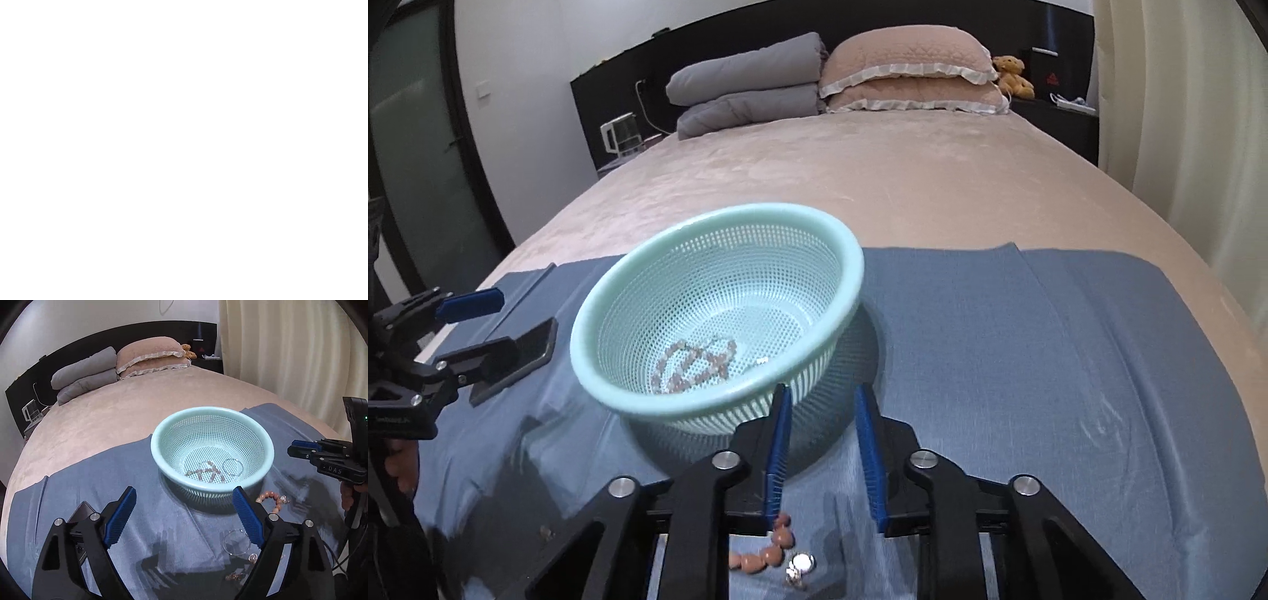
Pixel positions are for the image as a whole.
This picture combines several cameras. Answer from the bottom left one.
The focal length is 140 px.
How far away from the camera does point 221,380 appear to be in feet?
2.550

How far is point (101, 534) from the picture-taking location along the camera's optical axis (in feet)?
0.194

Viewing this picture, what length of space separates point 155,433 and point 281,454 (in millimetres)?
292

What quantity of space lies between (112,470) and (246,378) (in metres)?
1.481

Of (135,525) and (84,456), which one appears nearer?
(135,525)

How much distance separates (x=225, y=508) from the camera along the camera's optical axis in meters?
0.211

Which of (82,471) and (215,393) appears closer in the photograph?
(82,471)

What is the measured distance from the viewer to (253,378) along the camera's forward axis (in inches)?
45.43

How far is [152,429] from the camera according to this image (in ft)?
1.246

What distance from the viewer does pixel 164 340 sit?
1031mm

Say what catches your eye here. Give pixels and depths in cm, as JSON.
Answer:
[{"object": "basket", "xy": [156, 448], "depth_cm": 21.4}]

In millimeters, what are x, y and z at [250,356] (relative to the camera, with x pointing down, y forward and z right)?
(-913, 1041, 660)

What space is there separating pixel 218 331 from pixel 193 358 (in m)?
0.538

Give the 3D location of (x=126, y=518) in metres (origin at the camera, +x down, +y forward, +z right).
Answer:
(0.049, 0.088, -0.041)

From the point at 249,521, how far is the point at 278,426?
0.397 meters

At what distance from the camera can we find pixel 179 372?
968mm

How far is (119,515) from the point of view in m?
0.079

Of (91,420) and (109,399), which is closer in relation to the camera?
(91,420)
